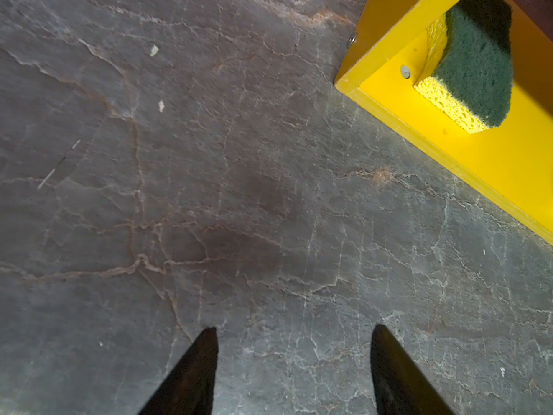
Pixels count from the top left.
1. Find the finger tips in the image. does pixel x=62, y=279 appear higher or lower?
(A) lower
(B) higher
B
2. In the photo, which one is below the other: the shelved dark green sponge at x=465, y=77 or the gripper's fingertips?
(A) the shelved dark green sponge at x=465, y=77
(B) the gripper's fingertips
B
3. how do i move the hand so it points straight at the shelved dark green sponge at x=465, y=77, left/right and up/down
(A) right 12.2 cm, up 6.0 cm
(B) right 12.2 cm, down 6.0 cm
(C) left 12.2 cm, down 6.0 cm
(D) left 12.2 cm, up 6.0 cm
A
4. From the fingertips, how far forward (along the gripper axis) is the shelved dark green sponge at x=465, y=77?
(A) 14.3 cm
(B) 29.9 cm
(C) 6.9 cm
A
